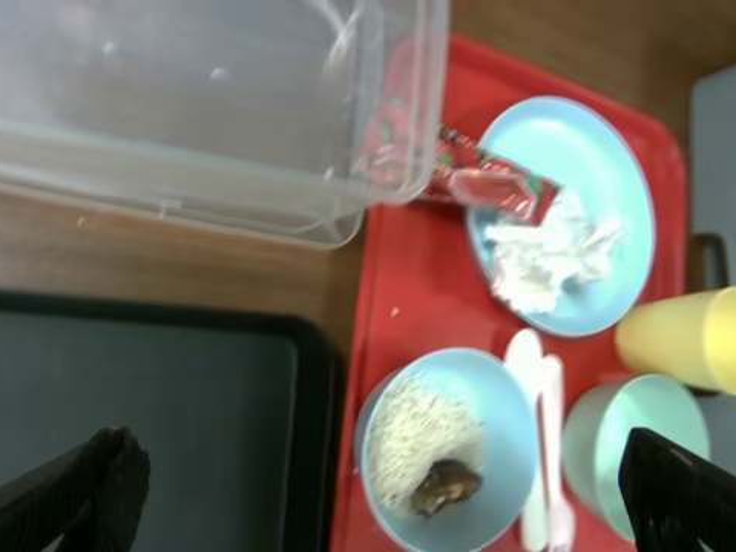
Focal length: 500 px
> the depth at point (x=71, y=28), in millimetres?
I'd say 277 mm.
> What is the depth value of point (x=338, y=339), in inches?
About 12.5 in from the camera.
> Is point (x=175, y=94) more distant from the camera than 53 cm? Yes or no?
no
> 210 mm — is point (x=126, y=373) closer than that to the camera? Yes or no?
no
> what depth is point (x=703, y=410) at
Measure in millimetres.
Roughly 427 mm.
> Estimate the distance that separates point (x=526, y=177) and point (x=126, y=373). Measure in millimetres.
It's about 269 mm.
